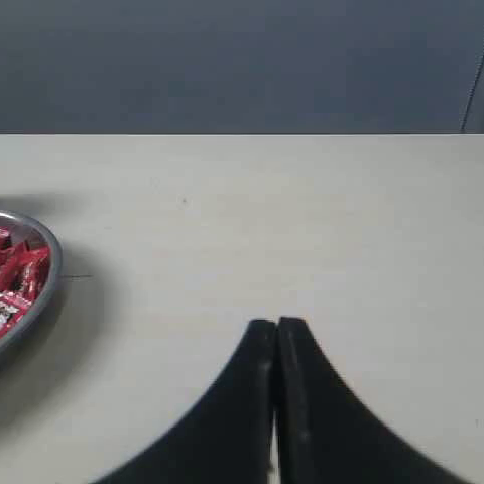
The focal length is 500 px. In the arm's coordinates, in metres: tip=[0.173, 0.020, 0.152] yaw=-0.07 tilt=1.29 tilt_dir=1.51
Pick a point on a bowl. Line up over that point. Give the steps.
Bowl: pixel (47, 285)
Spot straight below the gripper: below the image
Error right in the image ≈ -0.163 m
Error up in the image ≈ 0.183 m
Image right, in the arm's axes = (cos(yaw), sin(yaw)) = (cos(-0.07), sin(-0.07)) = (0.998, -0.070)
Image up, in the arm's axes = (-sin(yaw), cos(yaw)) = (0.070, 0.998)
Move = error right × image right + error up × image up = -0.163 × (0.998, -0.070) + 0.183 × (0.070, 0.998) = (-0.150, 0.194) m
Target = tip + move = (0.173, 0.020) + (-0.150, 0.194) = (0.023, 0.214) m
Distance to move = √((-0.150)² + 0.194²) = 0.245 m
Lined up already (within 0.02 m)? 0.245 ≥ 0.02, so no
